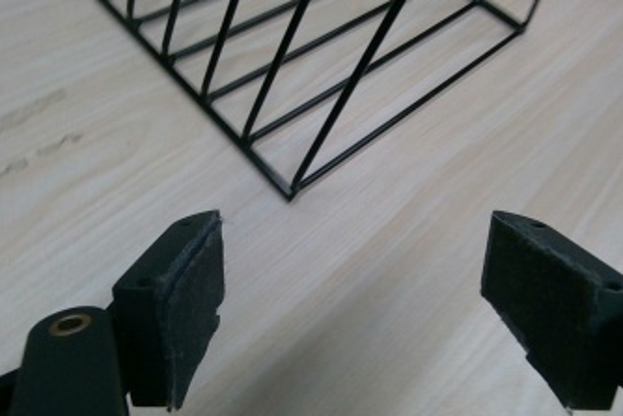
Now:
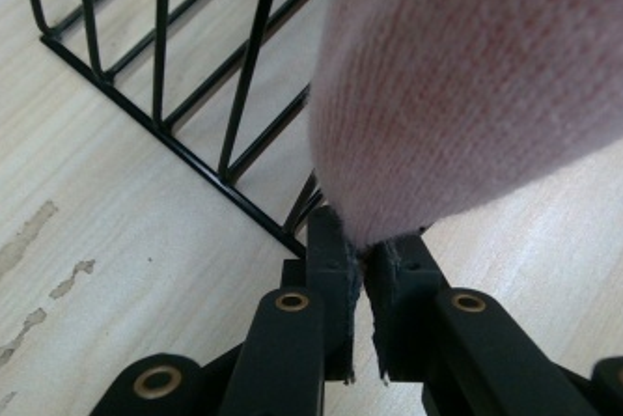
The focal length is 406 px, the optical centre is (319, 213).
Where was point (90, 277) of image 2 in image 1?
[74, 146]
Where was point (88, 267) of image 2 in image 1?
[75, 139]
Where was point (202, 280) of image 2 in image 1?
[167, 165]
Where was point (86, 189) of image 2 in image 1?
[94, 88]
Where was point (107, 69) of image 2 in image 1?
[137, 19]
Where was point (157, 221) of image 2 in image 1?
[144, 118]
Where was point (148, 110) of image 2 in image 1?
[160, 49]
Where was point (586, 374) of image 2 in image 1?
hidden
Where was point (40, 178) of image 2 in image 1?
[59, 74]
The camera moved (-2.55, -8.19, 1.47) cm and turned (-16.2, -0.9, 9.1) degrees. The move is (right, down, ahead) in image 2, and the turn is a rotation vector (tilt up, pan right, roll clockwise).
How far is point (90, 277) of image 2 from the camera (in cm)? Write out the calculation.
Match in image 1: (74, 146)
Lens distortion: small
With the camera's turn undone = (74, 146) rotated by (16.2, 0.9, -9.1) degrees = (47, 65)
Shift in y = 65 − 277 = -212 px
Pixels from centre = 65 − 213 = -148 px
Depth = (focal length × move down − pixels from centre × move ahead) / shift = (406 × (-8.19) − (-148) × 1.47) / (-212) = (-3325.14 − (-217.56)) / (-212) = -3107.58 / (-212) = 14.7 cm
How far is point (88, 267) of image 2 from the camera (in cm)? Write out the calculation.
Match in image 1: (75, 139)
Lens distortion: small
With the camera's turn undone = (75, 139) rotated by (16.2, 0.9, -9.1) degrees = (45, 57)
Shift in y = 57 − 267 = -210 px
Pixels from centre = 57 − 213 = -156 px
Depth = (focal length × move down − pixels from centre × move ahead) / shift = (406 × (-8.19) − (-156) × 1.47) / (-210) = (-3325.14 − (-229.32)) / (-210) = -3095.82 / (-210) = 14.7 cm
